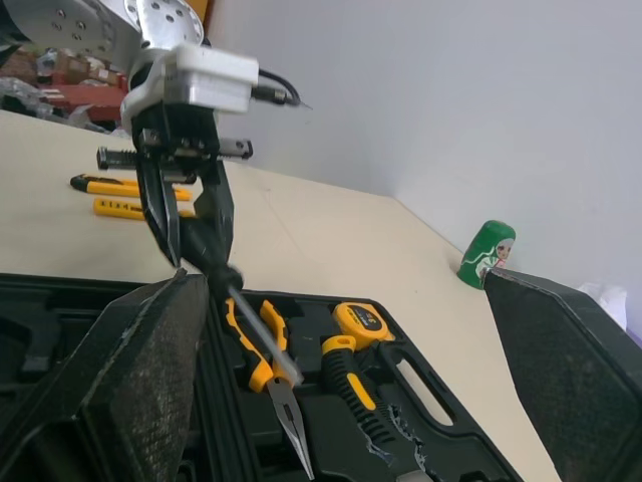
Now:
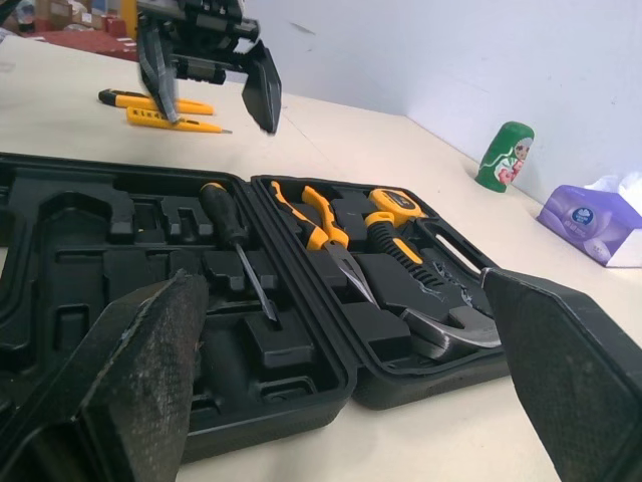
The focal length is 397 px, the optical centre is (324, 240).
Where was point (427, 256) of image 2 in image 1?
[384, 397]
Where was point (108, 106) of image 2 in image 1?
[78, 193]
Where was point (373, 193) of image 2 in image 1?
[338, 309]
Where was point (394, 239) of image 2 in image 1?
[349, 375]
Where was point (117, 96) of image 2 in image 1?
[89, 183]
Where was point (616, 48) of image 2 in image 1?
[594, 159]
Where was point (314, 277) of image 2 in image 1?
[242, 438]
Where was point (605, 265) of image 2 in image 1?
hidden
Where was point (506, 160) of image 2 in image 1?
[487, 258]
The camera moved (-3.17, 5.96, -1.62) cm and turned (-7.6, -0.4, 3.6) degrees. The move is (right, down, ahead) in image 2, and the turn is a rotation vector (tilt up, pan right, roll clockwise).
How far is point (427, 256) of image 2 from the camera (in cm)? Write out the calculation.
In image 1: (384, 397)
Lens distortion: small
Without the rotation = (384, 397) rotated by (7.6, 0.4, -3.6) degrees = (392, 335)
Shift in y = 335 - 256 = 79 px
Pixels from centre = 335 - 240 = 95 px
Depth = (focal length · move down - pixels from centre · move ahead) / shift = (397 · 5.96 - 95 · (-1.62)) / 79 = (2366.12 - (-153.9)) / 79 = 2520.02 / 79 = 31.9 cm
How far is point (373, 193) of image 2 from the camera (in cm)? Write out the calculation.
In image 1: (338, 309)
Lens distortion: small
Without the rotation = (338, 309) rotated by (7.6, 0.4, -3.6) degrees = (343, 255)
Shift in y = 255 - 193 = 62 px
Pixels from centre = 255 - 240 = 15 px
Depth = (focal length · move down - pixels from centre · move ahead) / shift = (397 · 5.96 - 15 · (-1.62)) / 62 = (2366.12 - (-24.3)) / 62 = 2390.42 / 62 = 38.6 cm
